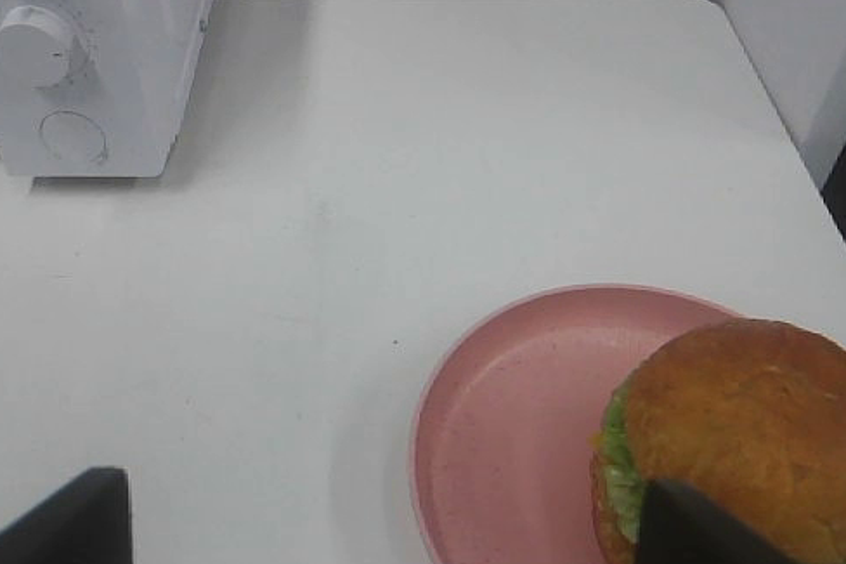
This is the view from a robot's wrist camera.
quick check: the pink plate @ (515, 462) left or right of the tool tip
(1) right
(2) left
1

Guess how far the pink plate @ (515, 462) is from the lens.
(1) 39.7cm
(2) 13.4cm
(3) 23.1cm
1

